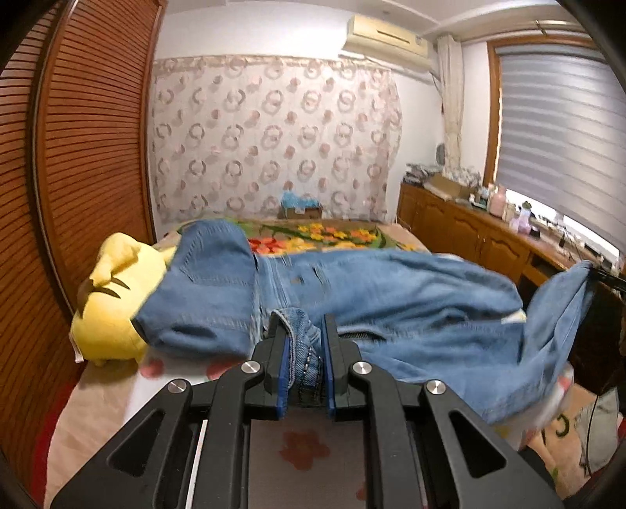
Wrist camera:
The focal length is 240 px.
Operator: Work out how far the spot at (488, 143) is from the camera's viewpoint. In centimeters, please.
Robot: Around 135 cm.
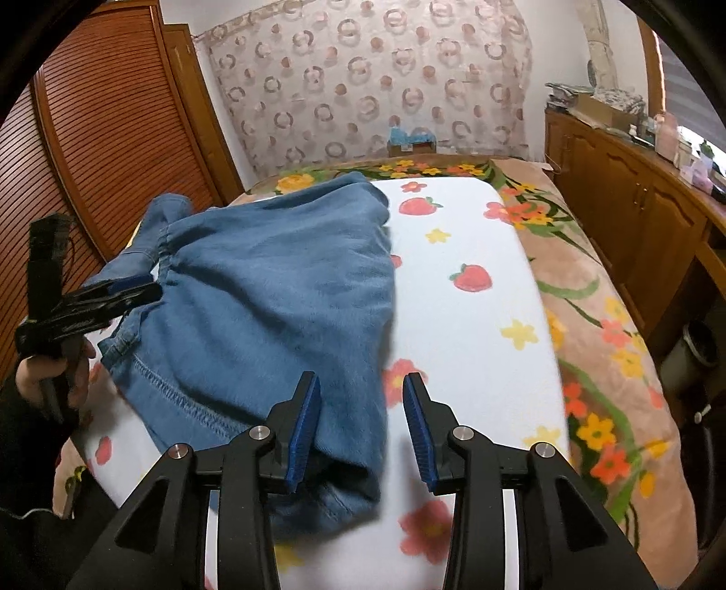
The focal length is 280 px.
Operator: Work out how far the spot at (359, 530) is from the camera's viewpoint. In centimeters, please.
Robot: Around 11 cm.
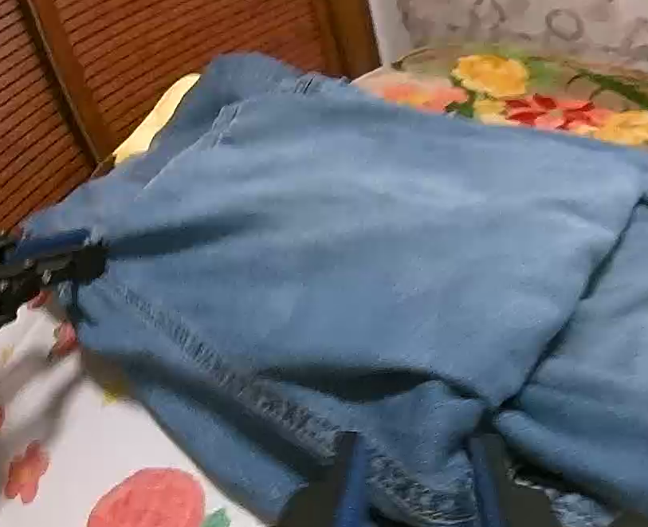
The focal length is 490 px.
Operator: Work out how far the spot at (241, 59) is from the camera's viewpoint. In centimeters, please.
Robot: Around 38 cm.
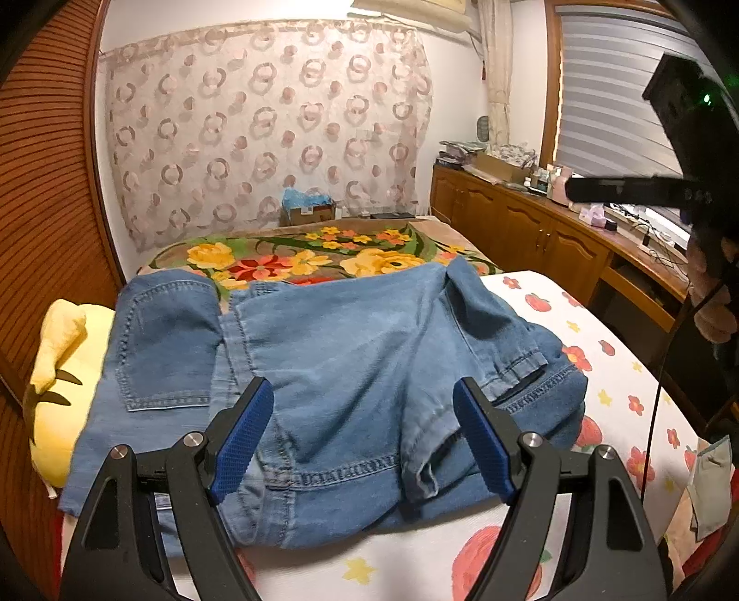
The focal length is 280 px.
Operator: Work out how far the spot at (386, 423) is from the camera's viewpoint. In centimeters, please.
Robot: Around 18 cm.
